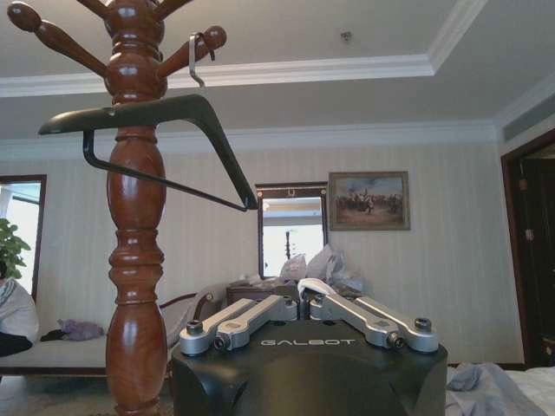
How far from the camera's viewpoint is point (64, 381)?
10.309 ft

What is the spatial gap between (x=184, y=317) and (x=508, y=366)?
2.988 meters

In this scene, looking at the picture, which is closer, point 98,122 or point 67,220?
point 98,122

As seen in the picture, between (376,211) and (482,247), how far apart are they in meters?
1.094

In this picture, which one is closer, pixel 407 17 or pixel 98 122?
pixel 98 122

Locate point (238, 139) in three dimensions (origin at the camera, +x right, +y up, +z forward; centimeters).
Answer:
(-44.4, 79.7, 368.3)

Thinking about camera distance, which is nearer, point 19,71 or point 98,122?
point 98,122

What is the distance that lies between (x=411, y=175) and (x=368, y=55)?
141.3 centimetres

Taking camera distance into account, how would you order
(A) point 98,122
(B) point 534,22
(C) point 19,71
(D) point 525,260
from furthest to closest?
(D) point 525,260
(C) point 19,71
(B) point 534,22
(A) point 98,122

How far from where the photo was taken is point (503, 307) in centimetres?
328.9

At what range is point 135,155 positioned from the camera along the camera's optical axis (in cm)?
48.7

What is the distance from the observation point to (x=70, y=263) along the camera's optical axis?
140.98 inches

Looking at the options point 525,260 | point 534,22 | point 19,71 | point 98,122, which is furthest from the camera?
point 525,260

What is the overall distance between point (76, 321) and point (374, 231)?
3030 mm

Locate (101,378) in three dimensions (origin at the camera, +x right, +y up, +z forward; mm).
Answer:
(-1673, -1551, 3180)

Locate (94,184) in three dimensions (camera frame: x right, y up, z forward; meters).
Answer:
(-2.018, 0.316, 3.702)

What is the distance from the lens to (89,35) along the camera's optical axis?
2272 mm

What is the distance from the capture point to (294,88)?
2800 millimetres

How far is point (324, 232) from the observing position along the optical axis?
3.460 m

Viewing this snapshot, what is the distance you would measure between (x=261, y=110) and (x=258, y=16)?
1.075m

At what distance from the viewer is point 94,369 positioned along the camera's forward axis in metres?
2.707

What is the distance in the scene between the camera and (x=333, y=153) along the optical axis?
3.609 metres

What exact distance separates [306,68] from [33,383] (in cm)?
368.5
